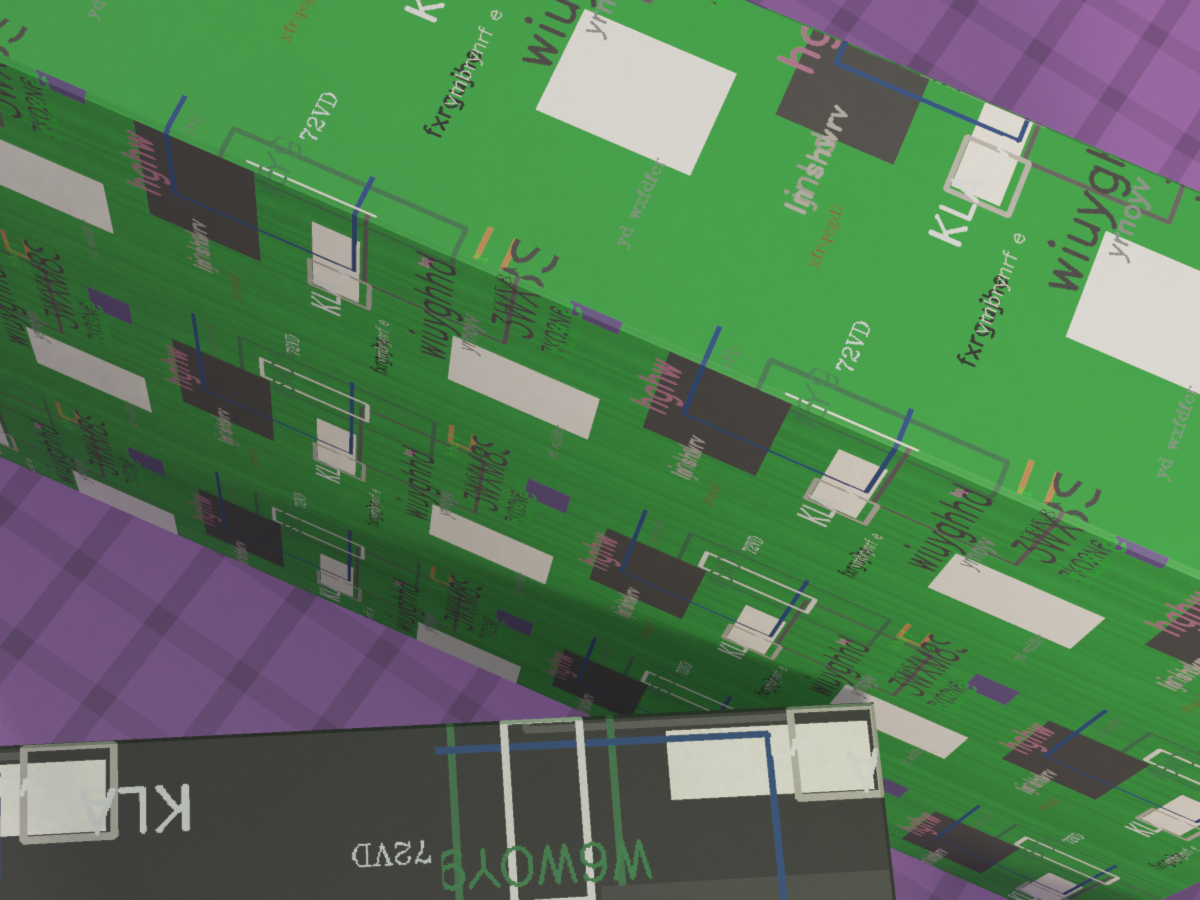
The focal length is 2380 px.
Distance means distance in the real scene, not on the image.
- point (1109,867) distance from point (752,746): 8.5cm
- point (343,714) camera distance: 48.9cm
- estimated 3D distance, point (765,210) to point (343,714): 20.5cm
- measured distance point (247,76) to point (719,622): 13.5cm
